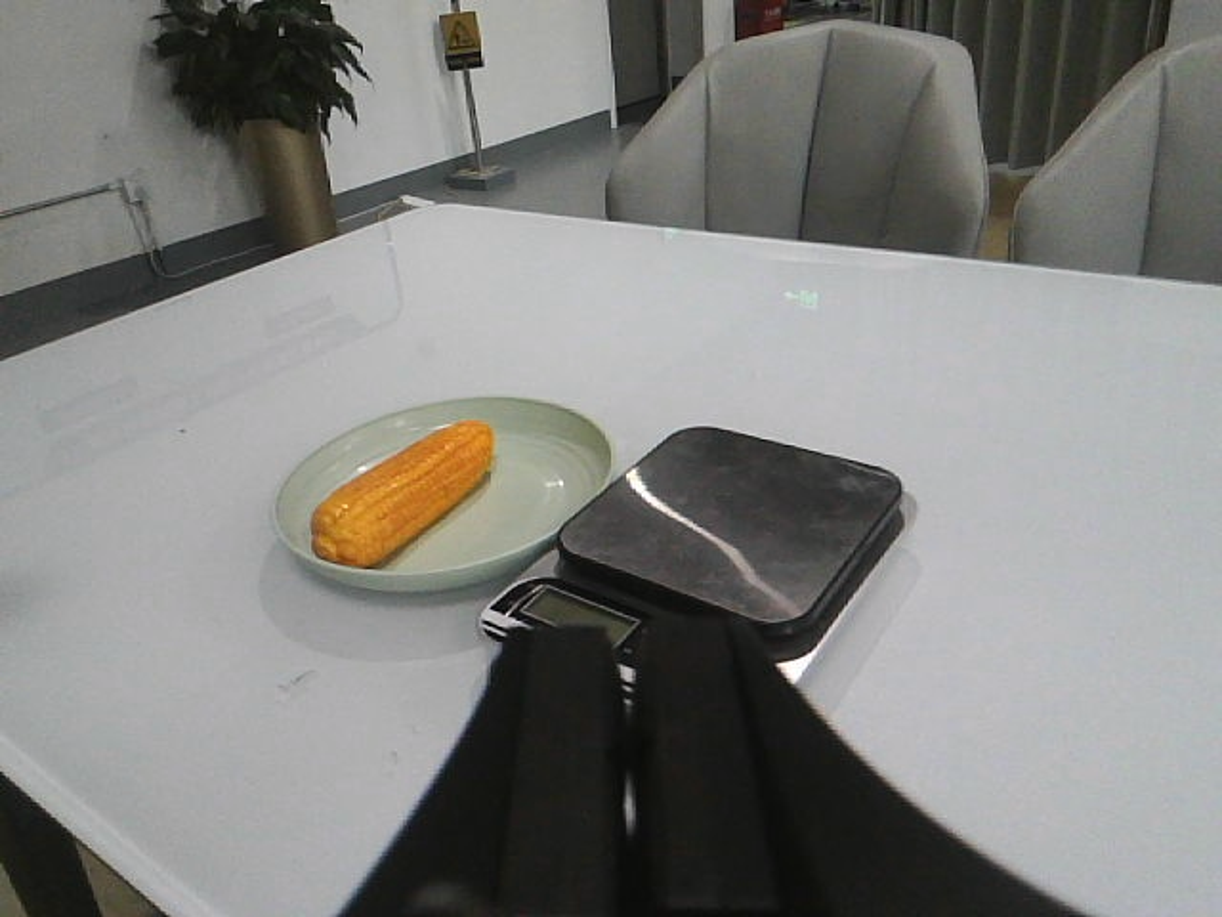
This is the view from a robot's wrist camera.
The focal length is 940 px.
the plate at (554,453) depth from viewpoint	60 cm.
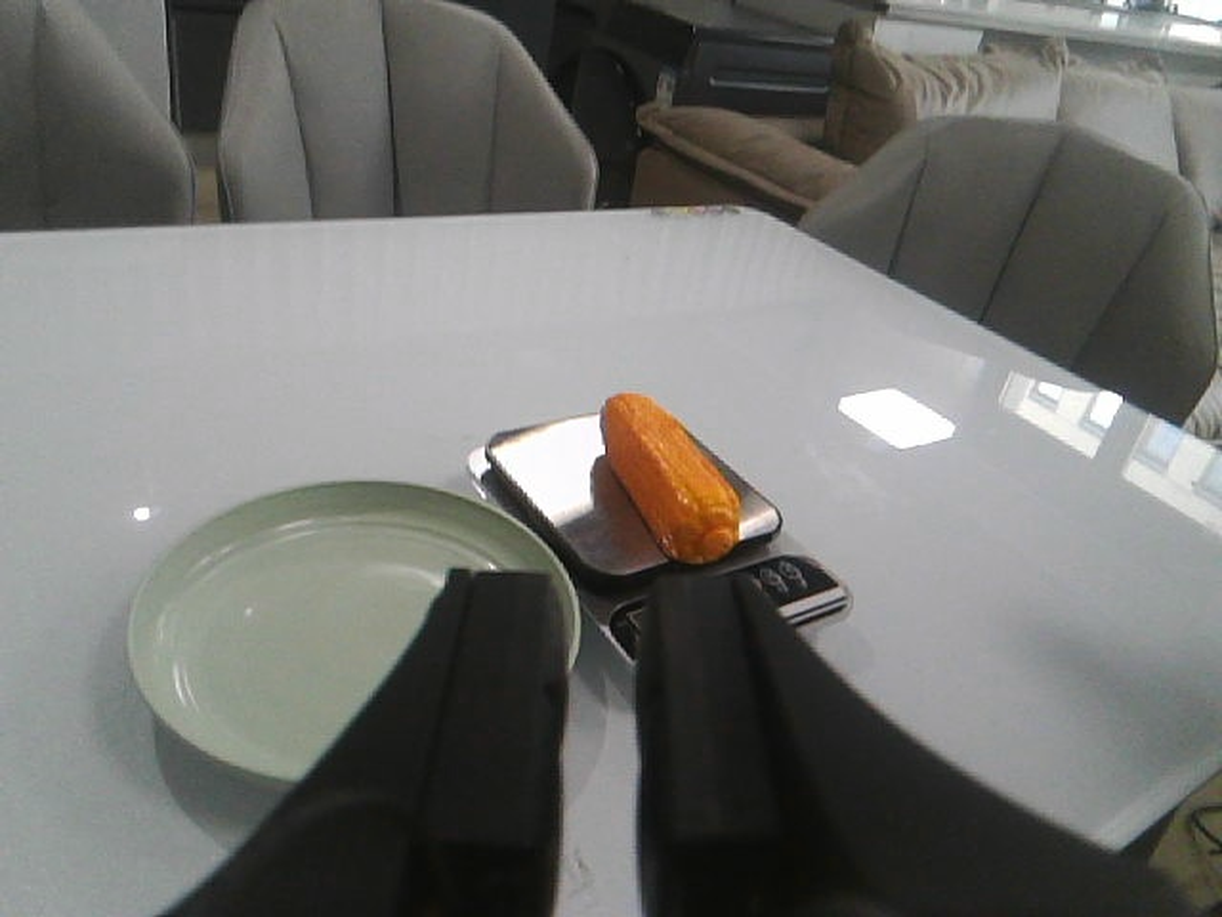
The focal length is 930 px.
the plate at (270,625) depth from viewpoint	44 cm.
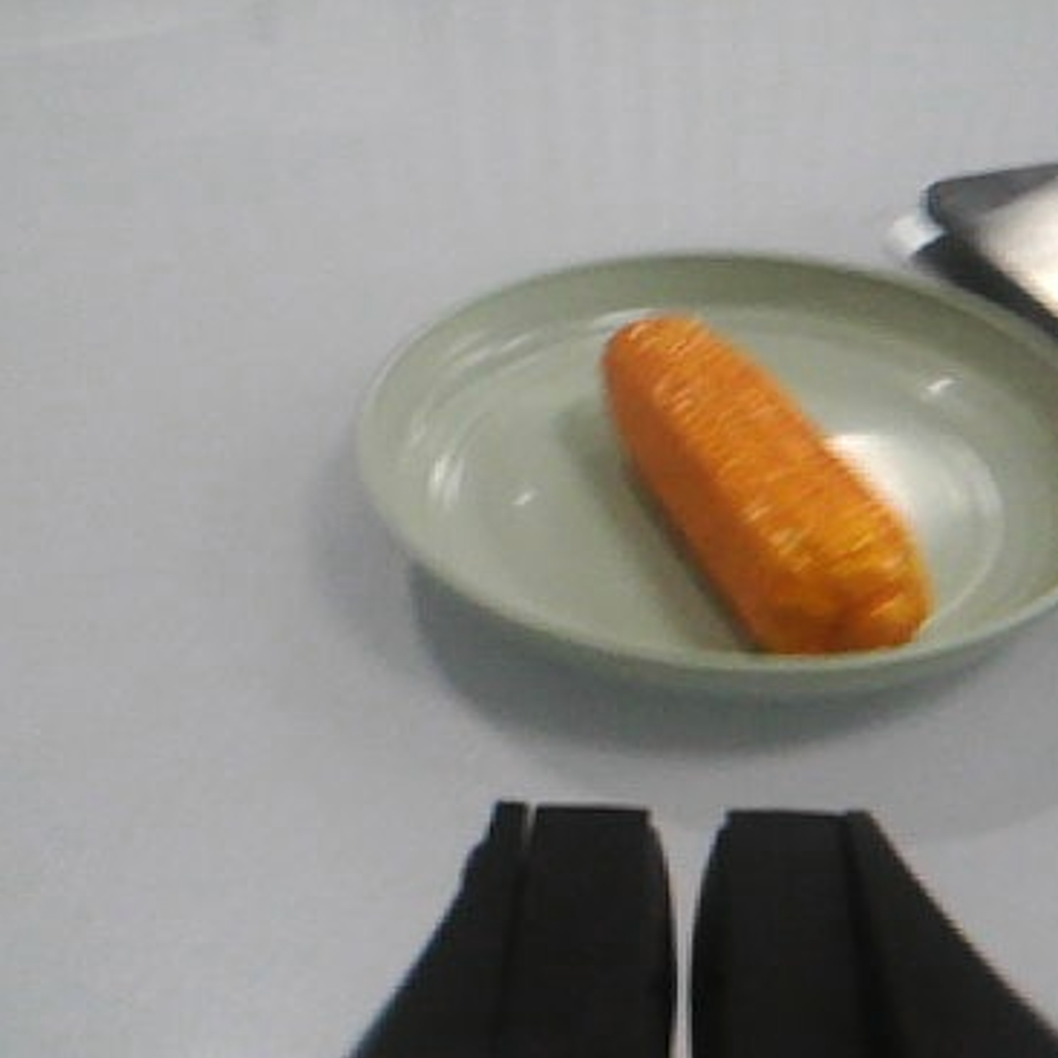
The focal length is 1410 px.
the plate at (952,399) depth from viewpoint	41 cm.
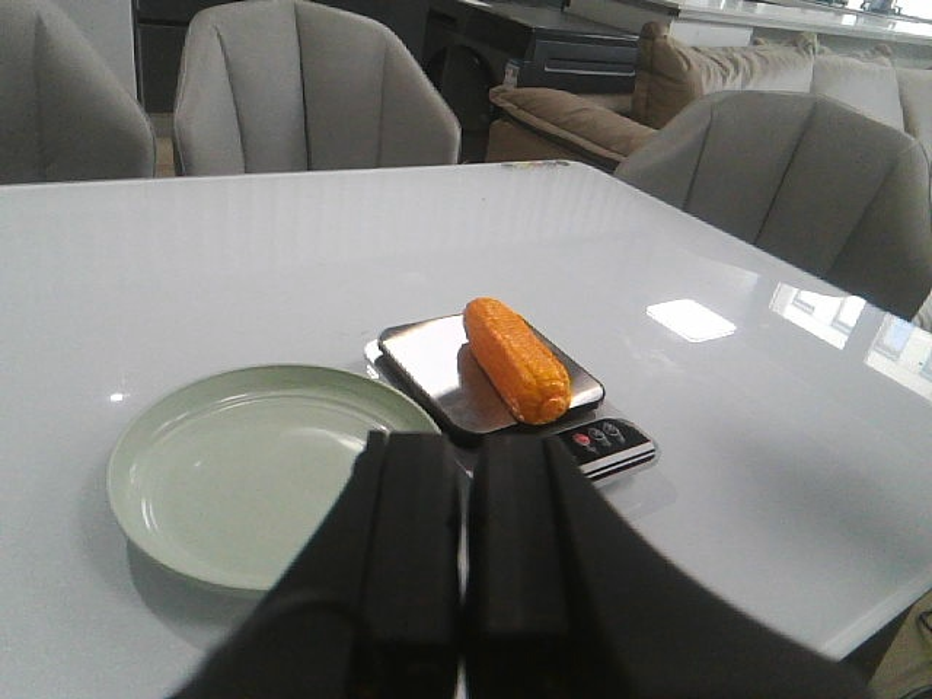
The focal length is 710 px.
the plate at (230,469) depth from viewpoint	44 cm.
